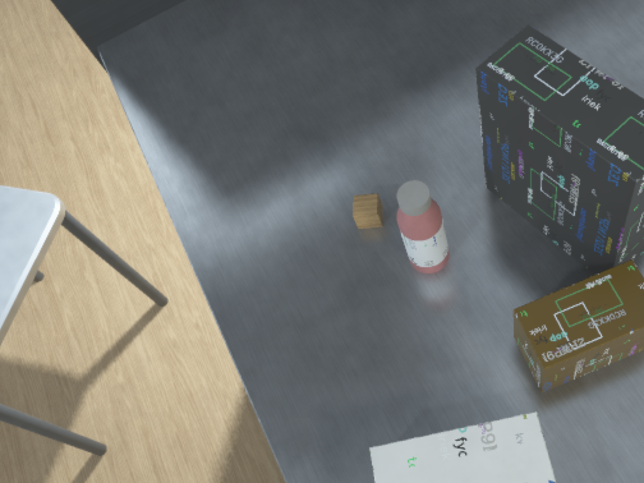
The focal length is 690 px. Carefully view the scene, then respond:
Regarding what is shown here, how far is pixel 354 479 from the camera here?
63.3 cm

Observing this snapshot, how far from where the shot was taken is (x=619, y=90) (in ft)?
1.77

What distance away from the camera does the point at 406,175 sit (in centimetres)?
78.0

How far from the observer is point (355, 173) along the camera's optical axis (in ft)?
2.62

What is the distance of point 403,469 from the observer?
570 mm

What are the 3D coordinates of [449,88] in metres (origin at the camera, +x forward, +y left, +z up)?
(0.823, -0.152, 0.182)

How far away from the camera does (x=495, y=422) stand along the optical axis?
568mm

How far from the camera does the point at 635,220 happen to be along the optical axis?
56.6 centimetres

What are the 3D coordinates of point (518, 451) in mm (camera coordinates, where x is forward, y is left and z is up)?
(552, -164, -175)

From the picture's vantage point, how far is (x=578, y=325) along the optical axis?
0.57m

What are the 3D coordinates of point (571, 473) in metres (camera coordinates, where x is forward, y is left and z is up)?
(0.583, -0.223, -0.206)

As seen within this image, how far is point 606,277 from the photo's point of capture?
0.59m

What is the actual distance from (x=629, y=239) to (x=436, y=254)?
0.18 m
